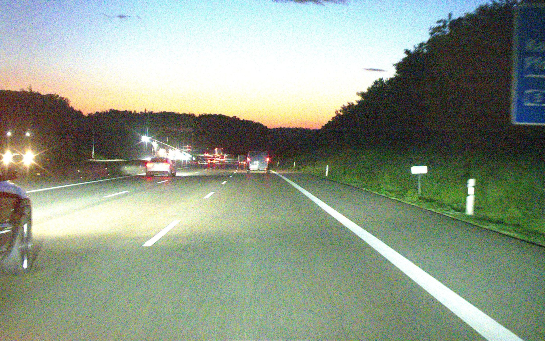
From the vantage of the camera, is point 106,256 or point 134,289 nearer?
point 134,289

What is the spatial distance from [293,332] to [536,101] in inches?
680

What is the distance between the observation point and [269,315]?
9.34 metres

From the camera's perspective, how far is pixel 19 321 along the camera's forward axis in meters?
8.82

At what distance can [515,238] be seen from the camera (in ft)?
61.5

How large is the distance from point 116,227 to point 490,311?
11.5 metres

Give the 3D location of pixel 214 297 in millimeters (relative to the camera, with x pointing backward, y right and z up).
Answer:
(-10546, -612, -1401)

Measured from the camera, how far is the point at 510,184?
32832 millimetres

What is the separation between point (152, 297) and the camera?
1040 centimetres

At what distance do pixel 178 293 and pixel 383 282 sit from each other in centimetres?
273

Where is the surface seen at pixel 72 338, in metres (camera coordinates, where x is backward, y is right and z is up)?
(-8.06, -1.65, -1.41)

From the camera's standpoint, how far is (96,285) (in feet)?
36.9

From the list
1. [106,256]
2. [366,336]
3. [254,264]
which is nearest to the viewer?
[366,336]

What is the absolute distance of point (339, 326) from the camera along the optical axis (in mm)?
8765

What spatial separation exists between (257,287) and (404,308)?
207 centimetres

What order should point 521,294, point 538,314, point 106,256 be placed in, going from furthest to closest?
1. point 106,256
2. point 521,294
3. point 538,314

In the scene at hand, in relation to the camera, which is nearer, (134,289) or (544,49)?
(134,289)

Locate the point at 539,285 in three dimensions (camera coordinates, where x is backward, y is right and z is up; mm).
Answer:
(-11908, 3289, -1438)

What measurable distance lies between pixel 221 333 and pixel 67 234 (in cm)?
1008

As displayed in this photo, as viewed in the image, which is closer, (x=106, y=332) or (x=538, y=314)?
(x=106, y=332)

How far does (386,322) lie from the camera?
906 cm

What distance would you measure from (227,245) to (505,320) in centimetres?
772

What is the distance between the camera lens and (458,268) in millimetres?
13650
